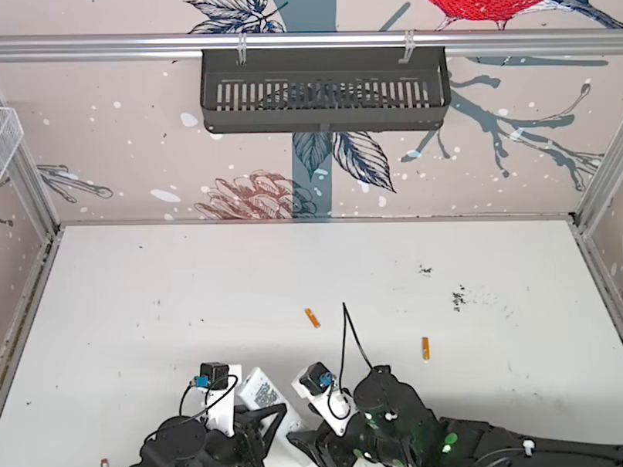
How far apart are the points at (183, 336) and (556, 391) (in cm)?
67.0
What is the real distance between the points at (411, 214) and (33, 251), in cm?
85.9
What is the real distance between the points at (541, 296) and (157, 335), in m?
0.757
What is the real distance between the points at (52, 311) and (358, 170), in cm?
69.5
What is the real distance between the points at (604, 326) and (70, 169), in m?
1.128
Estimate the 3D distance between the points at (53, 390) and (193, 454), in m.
0.489
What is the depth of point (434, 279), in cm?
114.7
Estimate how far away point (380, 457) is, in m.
0.690
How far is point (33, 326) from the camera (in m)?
1.092
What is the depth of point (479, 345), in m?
1.042
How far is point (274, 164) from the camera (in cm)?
119.2
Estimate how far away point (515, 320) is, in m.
1.075
